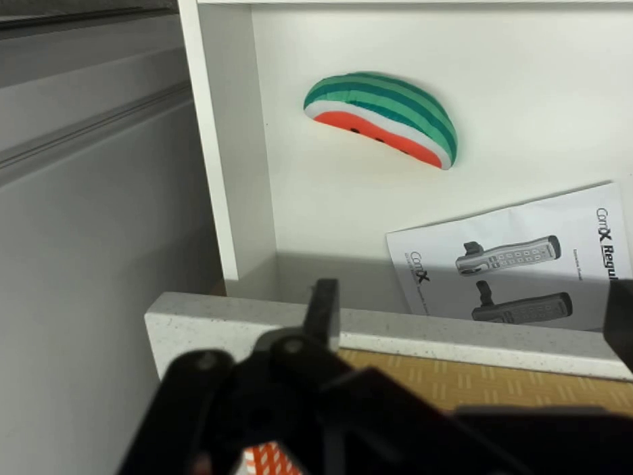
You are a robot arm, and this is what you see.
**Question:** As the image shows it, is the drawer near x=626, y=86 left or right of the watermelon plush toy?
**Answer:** right

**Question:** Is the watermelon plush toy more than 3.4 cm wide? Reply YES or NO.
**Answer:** YES

